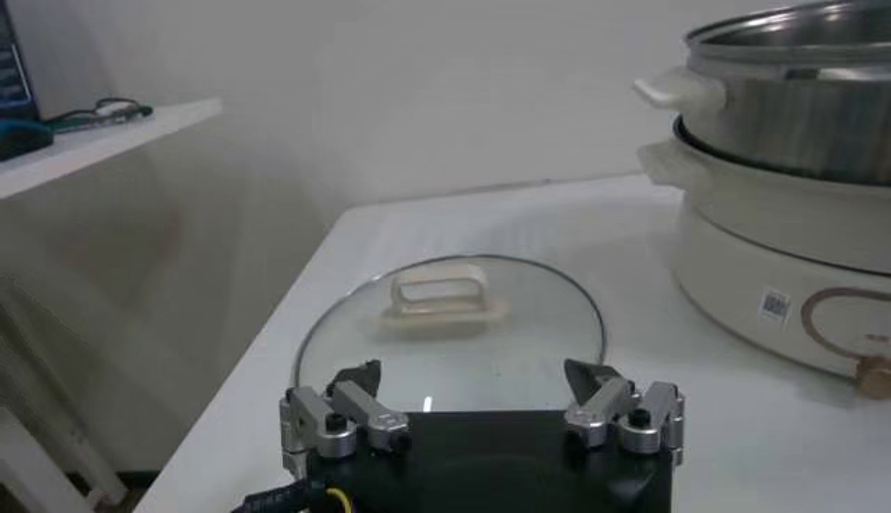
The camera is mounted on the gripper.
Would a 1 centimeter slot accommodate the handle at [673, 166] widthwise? no
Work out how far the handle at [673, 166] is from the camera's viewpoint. about 35.9 centimeters
